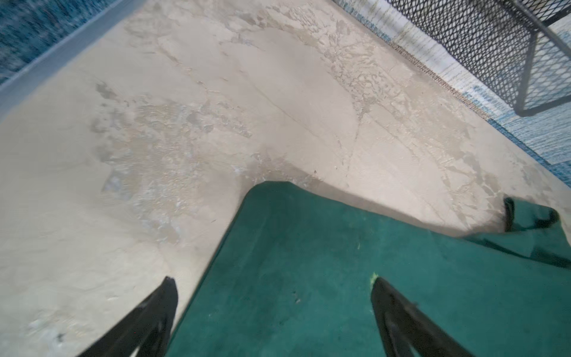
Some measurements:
To grasp the plain dark green cloth t-shirt seen at (308, 278), the jaws have to slide right.
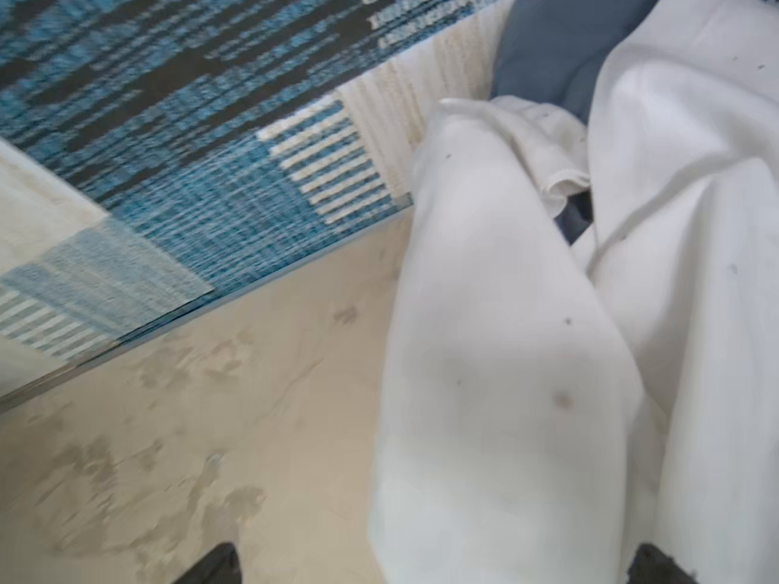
To grasp the grey t-shirt seen at (544, 53), the jaws have to slide right.
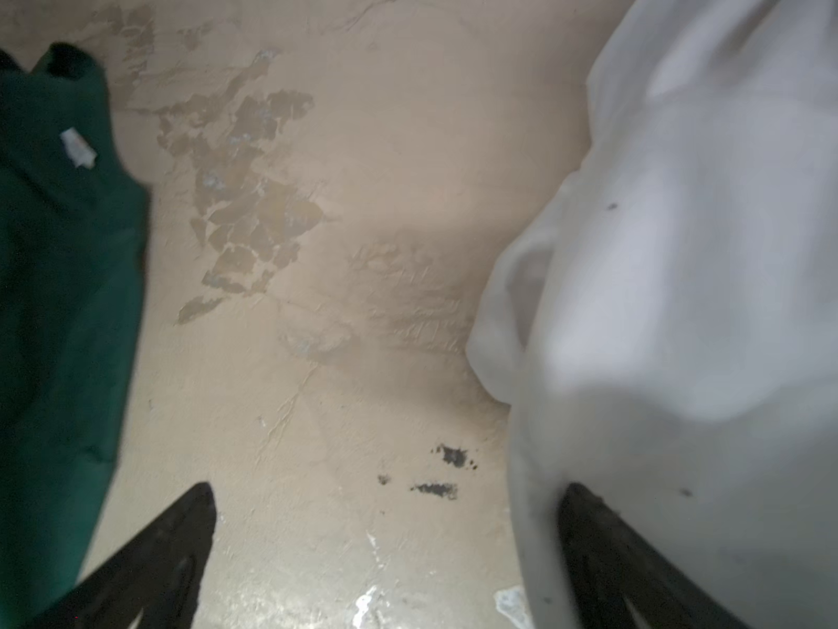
To grasp the white t-shirt seen at (708, 246), the jaws have to slide right.
